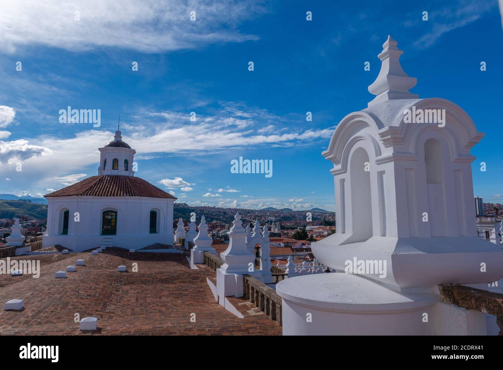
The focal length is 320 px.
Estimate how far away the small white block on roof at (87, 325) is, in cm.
549.6
